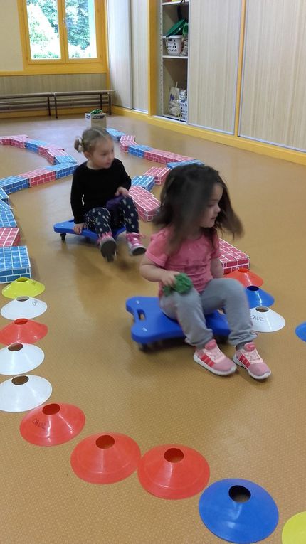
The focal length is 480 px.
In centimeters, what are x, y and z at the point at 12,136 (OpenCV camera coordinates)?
(-166, -160, 566)

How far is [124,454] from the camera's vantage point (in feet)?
4.05

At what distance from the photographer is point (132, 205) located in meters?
2.52

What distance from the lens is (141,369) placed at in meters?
1.61

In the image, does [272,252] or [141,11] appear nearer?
[272,252]

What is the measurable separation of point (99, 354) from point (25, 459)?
1.69 feet

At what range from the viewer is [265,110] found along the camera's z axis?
4887 millimetres

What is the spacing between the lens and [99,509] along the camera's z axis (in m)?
1.10

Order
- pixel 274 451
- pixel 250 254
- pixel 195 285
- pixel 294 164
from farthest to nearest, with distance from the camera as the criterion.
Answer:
pixel 294 164 → pixel 250 254 → pixel 195 285 → pixel 274 451

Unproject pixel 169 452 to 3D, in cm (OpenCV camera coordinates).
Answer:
(4, 47, 123)

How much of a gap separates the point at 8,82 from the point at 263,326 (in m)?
7.40

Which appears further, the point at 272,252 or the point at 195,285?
the point at 272,252

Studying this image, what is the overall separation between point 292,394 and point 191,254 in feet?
1.83

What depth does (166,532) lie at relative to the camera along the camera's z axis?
1048 mm

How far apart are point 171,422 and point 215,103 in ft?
16.3

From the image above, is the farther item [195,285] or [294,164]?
[294,164]

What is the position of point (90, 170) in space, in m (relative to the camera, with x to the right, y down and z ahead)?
(-0.33, -0.54, 2.54)

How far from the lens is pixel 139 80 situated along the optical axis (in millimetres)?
7465

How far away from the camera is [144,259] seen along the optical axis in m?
1.66

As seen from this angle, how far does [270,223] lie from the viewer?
2.97m

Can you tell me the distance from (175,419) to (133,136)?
4563 mm

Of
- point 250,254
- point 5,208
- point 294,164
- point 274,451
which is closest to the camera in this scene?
point 274,451

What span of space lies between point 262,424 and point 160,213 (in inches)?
28.6
